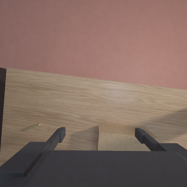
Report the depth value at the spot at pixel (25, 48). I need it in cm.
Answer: 105.3
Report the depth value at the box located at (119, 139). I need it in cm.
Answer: 20.9
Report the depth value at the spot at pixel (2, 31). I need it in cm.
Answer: 105.3
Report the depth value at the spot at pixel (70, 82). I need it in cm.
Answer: 25.0
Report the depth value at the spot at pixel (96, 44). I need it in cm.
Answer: 102.2
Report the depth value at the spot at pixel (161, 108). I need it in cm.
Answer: 24.5
